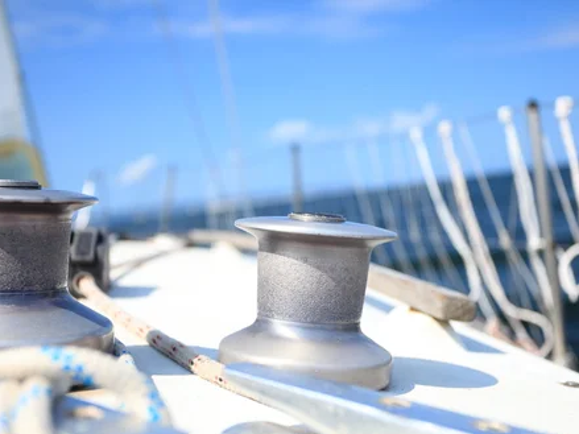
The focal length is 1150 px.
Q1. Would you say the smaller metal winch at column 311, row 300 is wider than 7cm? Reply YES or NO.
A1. YES

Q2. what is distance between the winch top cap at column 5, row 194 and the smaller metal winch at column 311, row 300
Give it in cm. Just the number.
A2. 25.0

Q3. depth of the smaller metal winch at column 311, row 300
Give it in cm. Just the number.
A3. 90.9

